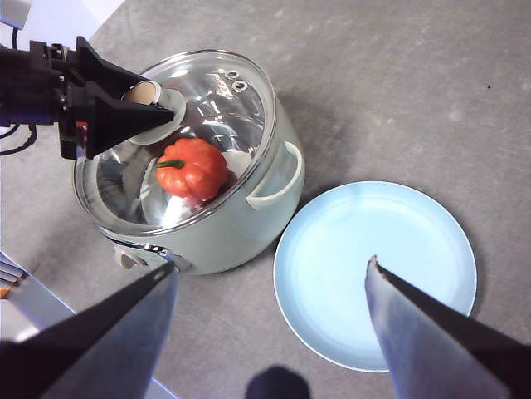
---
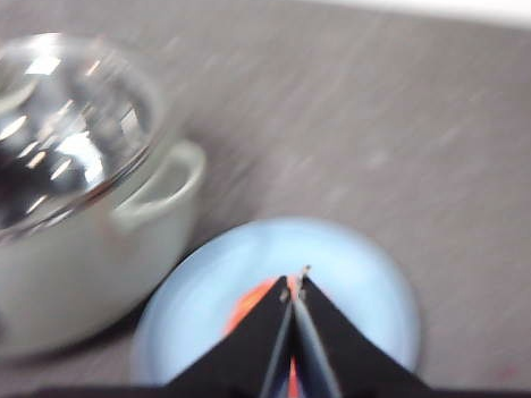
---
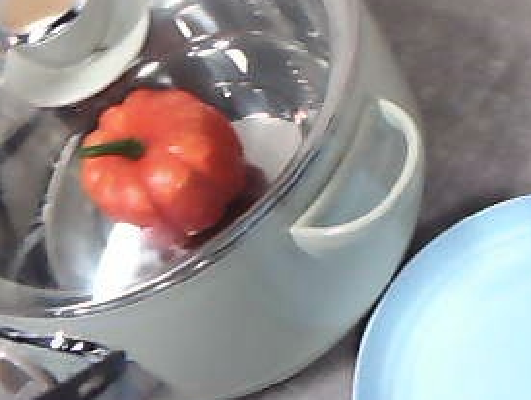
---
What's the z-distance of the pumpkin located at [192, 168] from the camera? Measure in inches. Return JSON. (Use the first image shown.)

{"value_in": 16.1}

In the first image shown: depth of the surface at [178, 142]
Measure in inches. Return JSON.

{"value_in": 17.2}

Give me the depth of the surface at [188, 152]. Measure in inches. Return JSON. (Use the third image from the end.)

{"value_in": 16.6}

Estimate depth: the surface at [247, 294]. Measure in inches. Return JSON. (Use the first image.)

{"value_in": 17.3}

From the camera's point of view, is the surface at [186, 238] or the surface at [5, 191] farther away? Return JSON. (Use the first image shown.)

{"value": "surface at [5, 191]"}

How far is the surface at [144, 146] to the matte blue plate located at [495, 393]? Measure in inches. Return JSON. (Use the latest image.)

{"value_in": 8.1}

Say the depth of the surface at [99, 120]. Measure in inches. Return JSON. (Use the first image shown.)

{"value_in": 12.8}

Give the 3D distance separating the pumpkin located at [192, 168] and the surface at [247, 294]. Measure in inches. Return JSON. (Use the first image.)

{"value_in": 6.2}

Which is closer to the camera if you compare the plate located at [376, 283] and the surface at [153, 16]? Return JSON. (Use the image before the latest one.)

{"value": "plate located at [376, 283]"}

